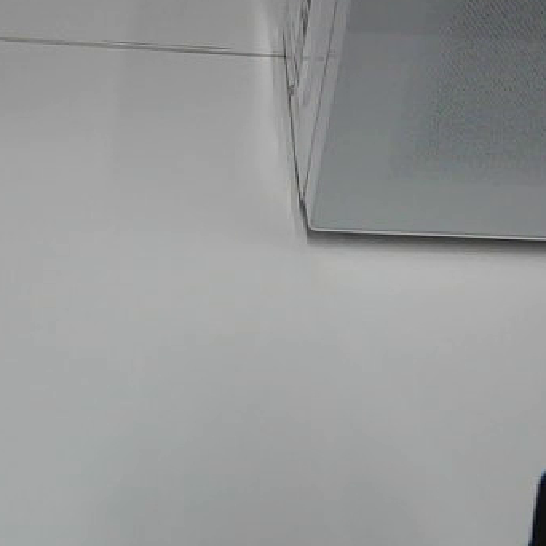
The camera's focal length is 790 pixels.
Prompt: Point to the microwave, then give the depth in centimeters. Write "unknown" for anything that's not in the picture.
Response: (522, 106), 43.7cm

